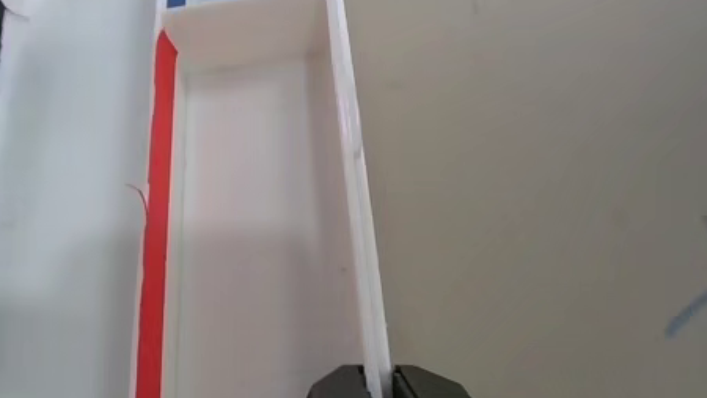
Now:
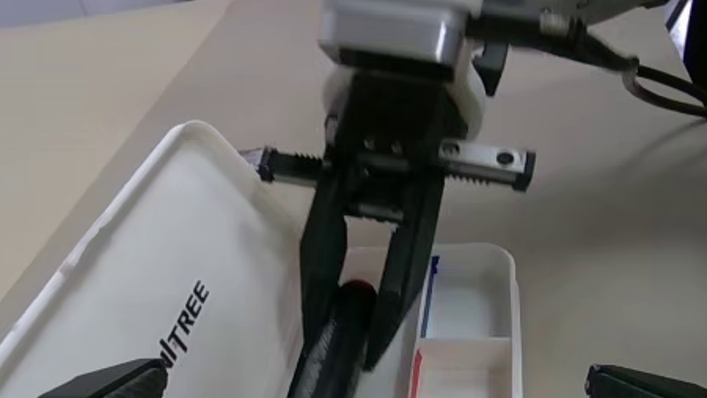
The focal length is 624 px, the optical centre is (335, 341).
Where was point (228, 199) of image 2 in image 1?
out of view
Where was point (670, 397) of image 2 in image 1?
on the gripper
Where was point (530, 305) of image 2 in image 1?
out of view
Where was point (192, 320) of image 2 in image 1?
out of view
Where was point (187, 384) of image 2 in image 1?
out of view
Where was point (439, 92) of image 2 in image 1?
out of view
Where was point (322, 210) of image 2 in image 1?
out of view
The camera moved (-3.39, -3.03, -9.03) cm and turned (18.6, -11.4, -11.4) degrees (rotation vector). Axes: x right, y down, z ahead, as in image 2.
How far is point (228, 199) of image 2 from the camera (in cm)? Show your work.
Same point in image 1: out of view, so can't triangulate
Estimated depth ≈ 26.9 cm
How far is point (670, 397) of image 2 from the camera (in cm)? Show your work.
Same point in image 1: it moves with the camera, so can't triangulate
Estimated depth ≈ 8.0 cm
